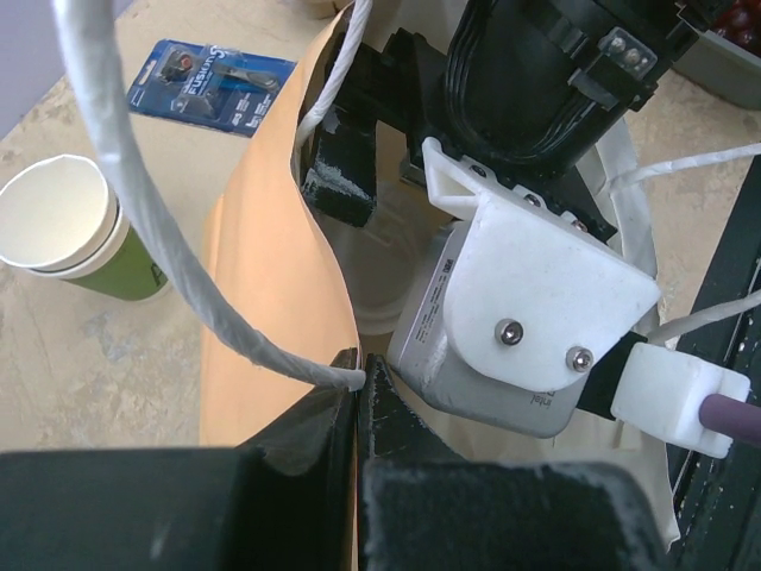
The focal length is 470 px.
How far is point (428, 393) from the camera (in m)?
0.10
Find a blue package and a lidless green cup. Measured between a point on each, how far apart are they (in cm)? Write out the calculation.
Blue package: pixel (218, 88), depth ~ 48.5 cm
Lidless green cup: pixel (67, 231), depth ~ 31.9 cm
Offset in the image plane ~ 17.7 cm
Depth offset = 48.5 - 31.9 = 16.6 cm
Straight-line distance = sqrt(offset in the image plane**2 + depth offset**2) = sqrt(17.7**2 + 16.6**2) = 24.3 cm
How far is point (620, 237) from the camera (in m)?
0.18
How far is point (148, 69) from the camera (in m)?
0.52
